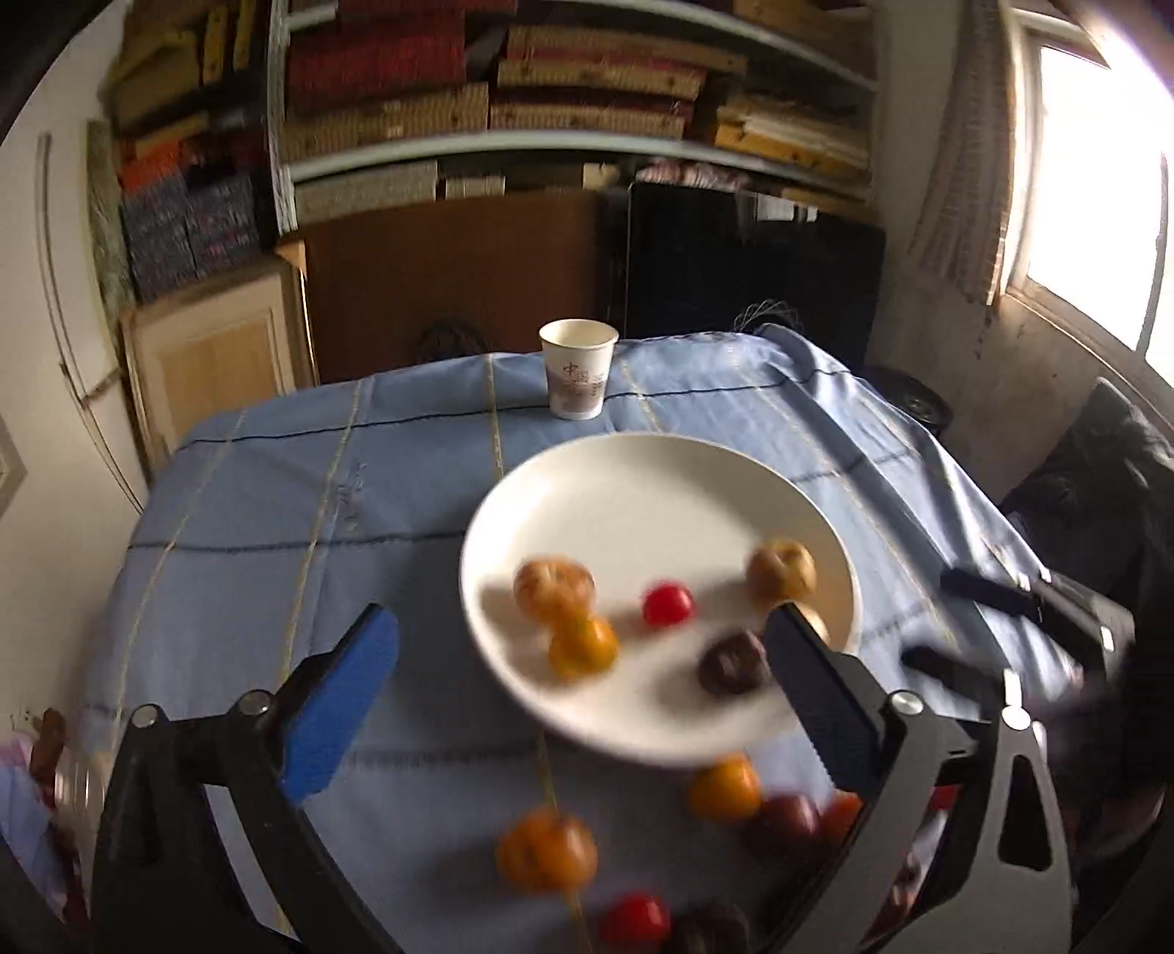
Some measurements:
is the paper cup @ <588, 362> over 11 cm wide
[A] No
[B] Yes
A
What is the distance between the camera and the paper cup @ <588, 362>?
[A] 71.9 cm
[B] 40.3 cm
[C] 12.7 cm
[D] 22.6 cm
B
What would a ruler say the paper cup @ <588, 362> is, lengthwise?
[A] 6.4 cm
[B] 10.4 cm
B
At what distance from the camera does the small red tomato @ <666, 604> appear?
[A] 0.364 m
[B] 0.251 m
B
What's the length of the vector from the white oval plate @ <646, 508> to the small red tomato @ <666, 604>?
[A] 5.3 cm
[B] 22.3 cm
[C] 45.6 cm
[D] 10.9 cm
D
